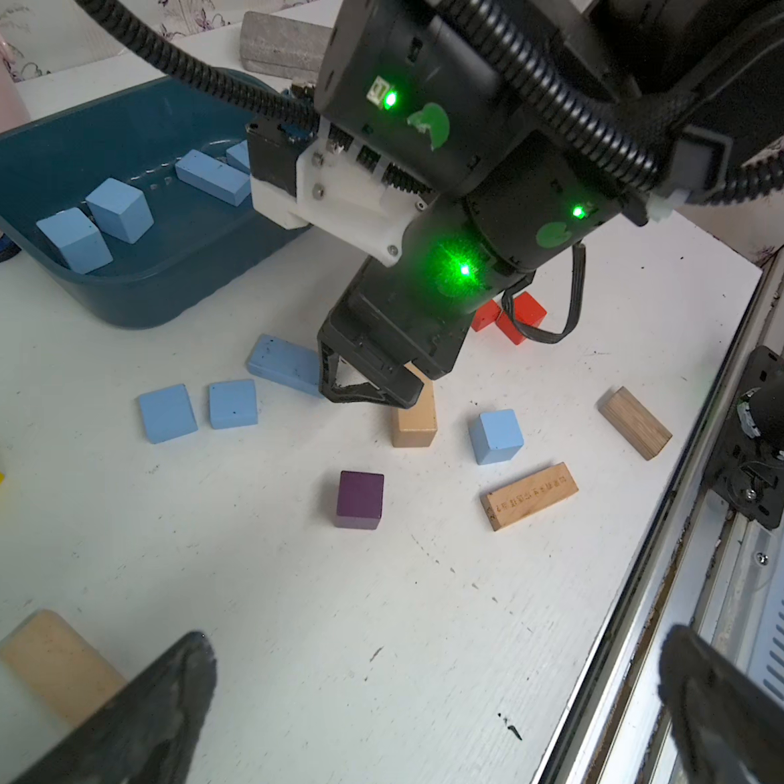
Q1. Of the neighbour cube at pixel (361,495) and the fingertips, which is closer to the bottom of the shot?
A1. the fingertips

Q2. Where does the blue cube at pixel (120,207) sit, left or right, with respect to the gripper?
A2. left

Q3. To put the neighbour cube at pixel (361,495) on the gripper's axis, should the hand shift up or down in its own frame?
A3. down

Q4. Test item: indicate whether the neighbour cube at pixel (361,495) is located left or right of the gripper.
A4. left

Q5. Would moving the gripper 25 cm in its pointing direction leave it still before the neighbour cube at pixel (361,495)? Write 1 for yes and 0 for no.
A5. 0

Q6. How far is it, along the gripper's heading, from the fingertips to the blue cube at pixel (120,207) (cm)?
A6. about 31.9 cm

